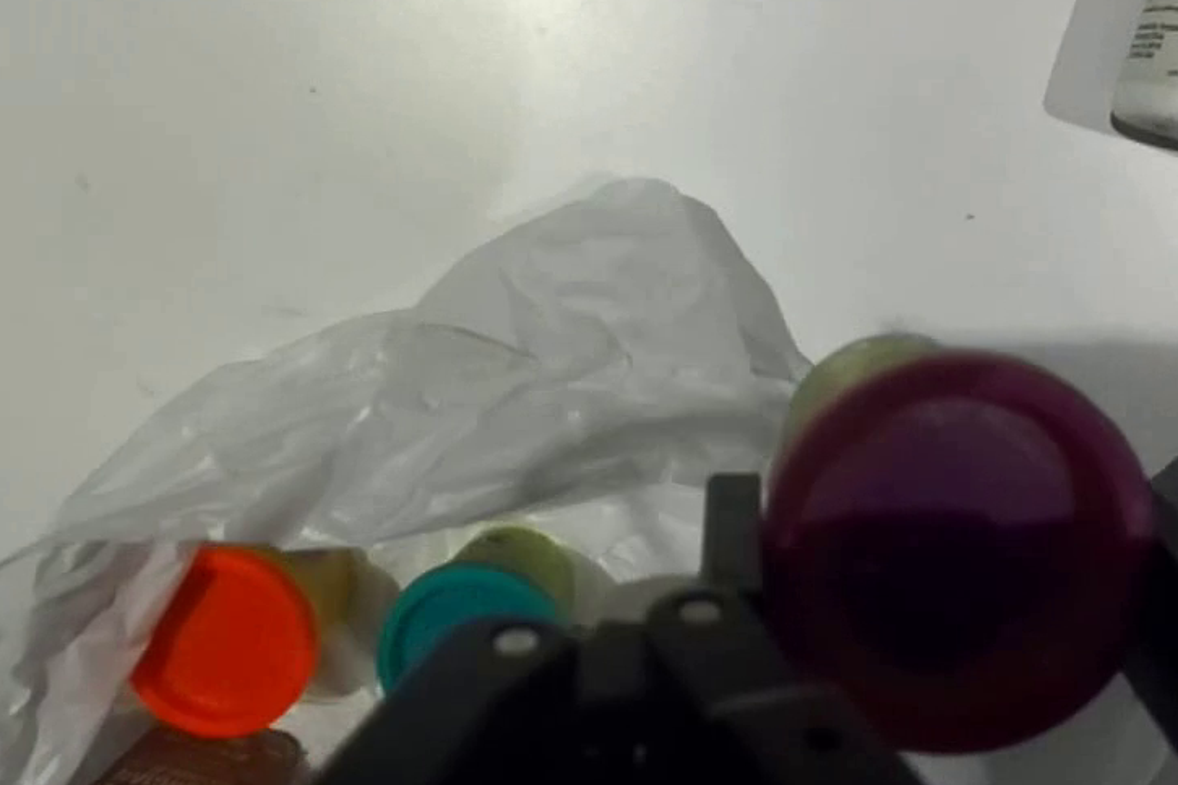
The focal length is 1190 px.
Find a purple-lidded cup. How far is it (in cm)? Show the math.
Position in the image: (953, 534)
Edge pixels: (767, 505), (1138, 598)
Size in pixels = √((1138 − 767)² + (598 − 505)²) = 382 px
Real size ≈ 4.8 cm
Depth = focal length × real size / size in pixels = 1190 × 4.8 / 382 = 15.0 cm
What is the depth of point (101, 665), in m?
0.296
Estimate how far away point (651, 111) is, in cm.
33.0
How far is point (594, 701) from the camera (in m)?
0.117
